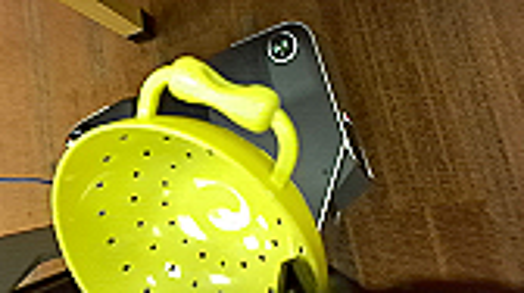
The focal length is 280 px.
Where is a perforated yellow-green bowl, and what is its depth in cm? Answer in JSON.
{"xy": [182, 216], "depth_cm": 15.6}
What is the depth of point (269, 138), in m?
0.49
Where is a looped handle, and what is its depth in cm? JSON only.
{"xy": [247, 104], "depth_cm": 13.1}
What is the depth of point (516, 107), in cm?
61.5
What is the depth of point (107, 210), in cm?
14.6
